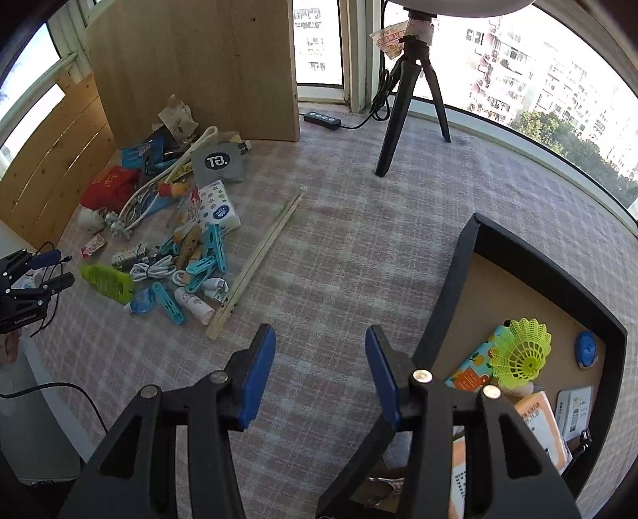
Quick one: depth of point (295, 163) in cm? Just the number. 32.3
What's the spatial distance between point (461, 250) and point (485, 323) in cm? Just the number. 8.3
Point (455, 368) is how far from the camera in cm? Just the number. 19.6
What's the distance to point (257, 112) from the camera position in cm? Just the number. 31.6
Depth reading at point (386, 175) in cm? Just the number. 30.1
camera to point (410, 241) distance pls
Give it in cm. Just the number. 25.8
